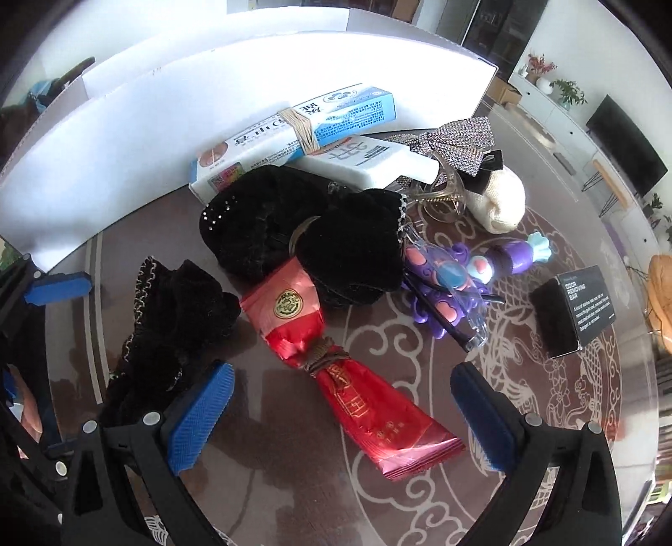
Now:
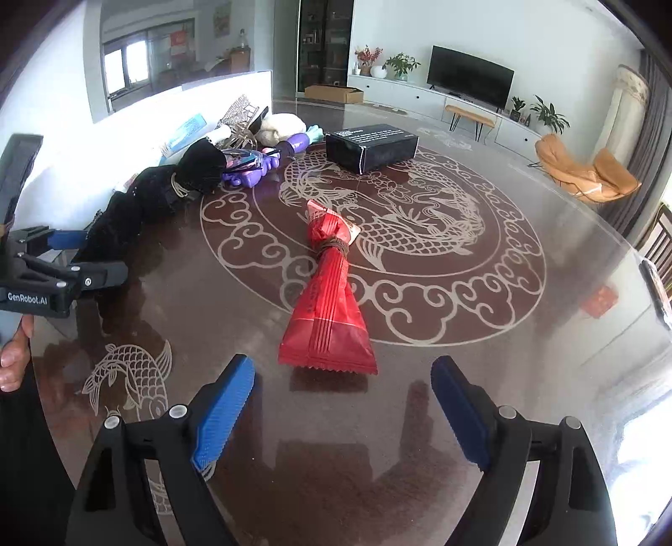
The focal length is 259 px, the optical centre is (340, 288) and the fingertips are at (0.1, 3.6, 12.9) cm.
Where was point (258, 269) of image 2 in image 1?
[392, 510]
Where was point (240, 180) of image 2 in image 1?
[427, 317]
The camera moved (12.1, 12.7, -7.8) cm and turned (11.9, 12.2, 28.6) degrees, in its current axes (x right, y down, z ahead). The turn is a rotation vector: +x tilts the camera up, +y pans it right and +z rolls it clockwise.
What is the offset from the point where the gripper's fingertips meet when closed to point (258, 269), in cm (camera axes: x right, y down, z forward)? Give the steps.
Same point in image 1: (392, 510)
Lens distortion: too large to triangulate
Depth ~ 16.2 cm
Right of the camera ~ -5.3 cm
Down from the camera ~ -1.2 cm
From the fingertips = (right, down, depth) - fingertips = (-5.3, -1.2, 16.2) - (0.1, 3.6, 12.9) = (-5.4, -4.8, 3.3) cm
Would closing now pinch that exact spot? no
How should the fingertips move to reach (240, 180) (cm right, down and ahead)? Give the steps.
Same point in image 1: (427, 317)
Lens distortion: too large to triangulate
Depth ~ 21.5 cm
Right of the camera ~ -9.3 cm
Down from the camera ~ -10.2 cm
From the fingertips = (right, down, depth) - fingertips = (-9.3, -10.2, 21.5) - (0.1, 3.6, 12.9) = (-9.4, -13.8, 8.6) cm
Would closing now pinch that exact spot? no
